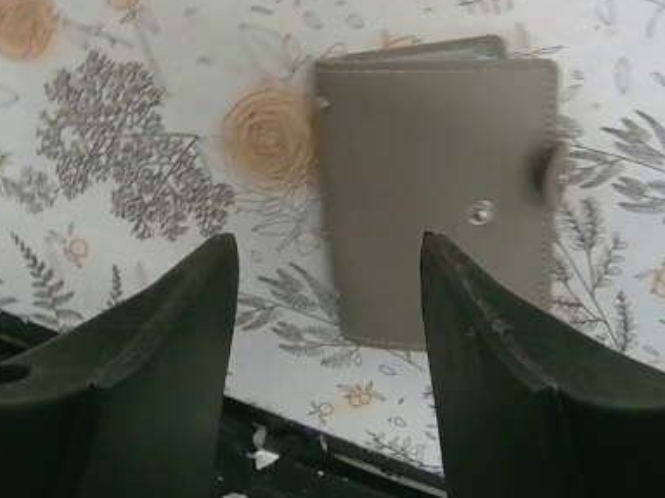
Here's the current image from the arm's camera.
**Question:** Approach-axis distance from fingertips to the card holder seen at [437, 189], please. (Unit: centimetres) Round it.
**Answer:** 6 centimetres

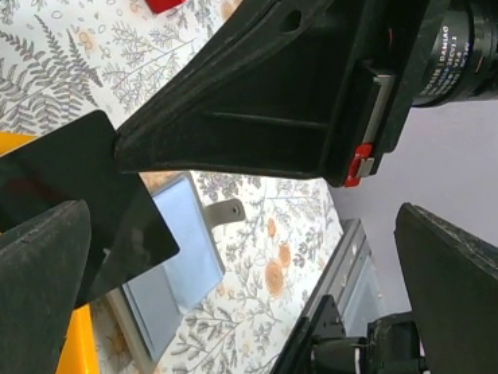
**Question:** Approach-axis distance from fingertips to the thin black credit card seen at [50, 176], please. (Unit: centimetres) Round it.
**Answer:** 3 centimetres

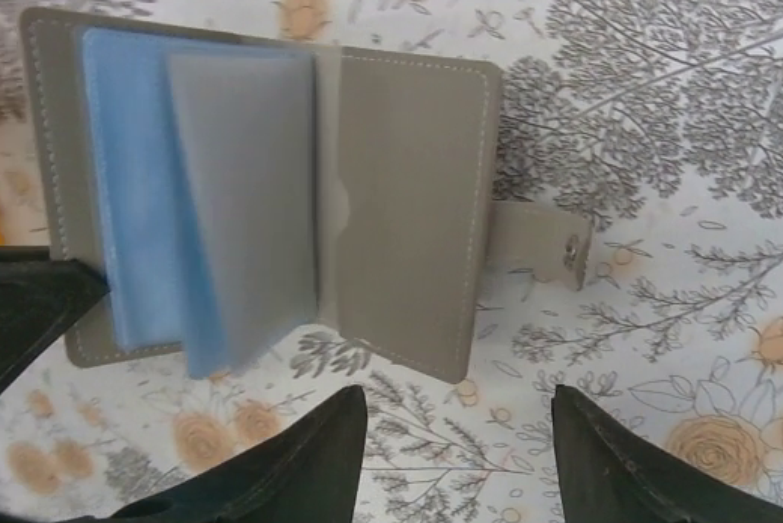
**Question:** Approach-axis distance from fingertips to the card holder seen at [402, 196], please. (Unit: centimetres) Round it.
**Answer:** 7 centimetres

